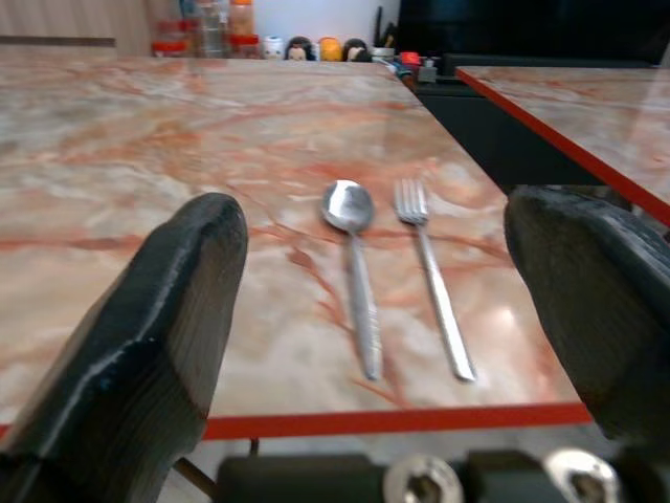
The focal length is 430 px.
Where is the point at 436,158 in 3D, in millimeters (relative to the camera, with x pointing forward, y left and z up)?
(446, -107, 93)

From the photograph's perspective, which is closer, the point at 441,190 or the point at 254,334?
the point at 254,334

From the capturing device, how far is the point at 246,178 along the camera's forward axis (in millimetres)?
388

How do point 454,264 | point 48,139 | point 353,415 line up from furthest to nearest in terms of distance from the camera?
1. point 48,139
2. point 454,264
3. point 353,415

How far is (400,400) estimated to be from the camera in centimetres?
19.4

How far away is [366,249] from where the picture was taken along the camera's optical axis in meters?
0.30

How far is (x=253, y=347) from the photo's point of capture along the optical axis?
0.22 meters

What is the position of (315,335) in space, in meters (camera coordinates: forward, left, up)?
(0.226, 0.010, -0.047)

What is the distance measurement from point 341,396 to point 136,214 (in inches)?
8.78

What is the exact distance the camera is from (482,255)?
296 millimetres

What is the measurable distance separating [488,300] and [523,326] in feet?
0.08

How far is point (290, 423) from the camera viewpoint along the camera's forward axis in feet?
0.62

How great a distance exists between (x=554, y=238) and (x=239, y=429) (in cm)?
15.9

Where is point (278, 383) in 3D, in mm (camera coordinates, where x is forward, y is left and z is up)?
(200, 26, -64)

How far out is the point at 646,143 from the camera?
0.51 meters

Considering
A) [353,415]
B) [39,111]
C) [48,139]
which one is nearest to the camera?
[353,415]

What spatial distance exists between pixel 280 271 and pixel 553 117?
517mm

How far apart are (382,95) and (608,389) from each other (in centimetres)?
66.5

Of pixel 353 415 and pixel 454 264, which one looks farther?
pixel 454 264

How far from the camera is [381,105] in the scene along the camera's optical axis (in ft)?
2.05

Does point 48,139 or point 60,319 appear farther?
point 48,139

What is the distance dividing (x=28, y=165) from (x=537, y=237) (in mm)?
456

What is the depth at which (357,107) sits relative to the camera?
608 millimetres
